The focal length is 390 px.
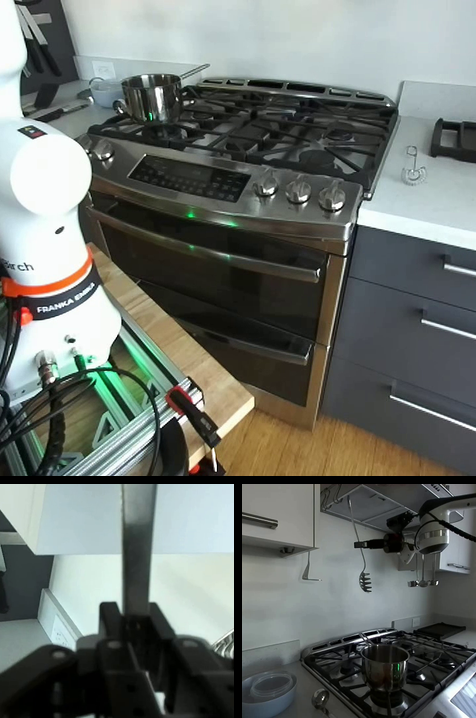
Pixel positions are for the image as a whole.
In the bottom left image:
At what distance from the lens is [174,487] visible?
12.71 inches

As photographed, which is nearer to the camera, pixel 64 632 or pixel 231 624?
pixel 231 624

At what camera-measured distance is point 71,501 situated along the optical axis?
0.285 m

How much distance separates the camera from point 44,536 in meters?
0.290

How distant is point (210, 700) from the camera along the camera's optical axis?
0.099m

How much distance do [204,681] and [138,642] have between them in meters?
0.055

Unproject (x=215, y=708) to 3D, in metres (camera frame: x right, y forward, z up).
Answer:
(0.023, 0.097, -0.025)

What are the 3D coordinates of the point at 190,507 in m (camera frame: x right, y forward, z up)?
(0.061, 0.341, 0.080)

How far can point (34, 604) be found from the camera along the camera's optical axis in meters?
1.095

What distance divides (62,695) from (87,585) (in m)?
0.786

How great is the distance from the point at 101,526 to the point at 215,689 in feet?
0.738

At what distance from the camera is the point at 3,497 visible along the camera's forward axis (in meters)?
0.361

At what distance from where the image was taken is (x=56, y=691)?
11.6 cm

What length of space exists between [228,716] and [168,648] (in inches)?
1.72

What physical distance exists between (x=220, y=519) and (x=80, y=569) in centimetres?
59.0

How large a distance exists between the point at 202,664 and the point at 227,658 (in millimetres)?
19

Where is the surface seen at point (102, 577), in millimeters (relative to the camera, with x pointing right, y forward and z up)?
(-32, 837, 50)

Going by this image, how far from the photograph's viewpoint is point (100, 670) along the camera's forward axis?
0.114 metres

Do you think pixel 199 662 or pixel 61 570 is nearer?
pixel 199 662

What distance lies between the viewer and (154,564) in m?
0.691

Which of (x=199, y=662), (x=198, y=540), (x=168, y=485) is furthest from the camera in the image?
(x=198, y=540)

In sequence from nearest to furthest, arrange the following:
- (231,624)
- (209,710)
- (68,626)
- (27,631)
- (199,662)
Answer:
(209,710) < (199,662) < (231,624) < (68,626) < (27,631)
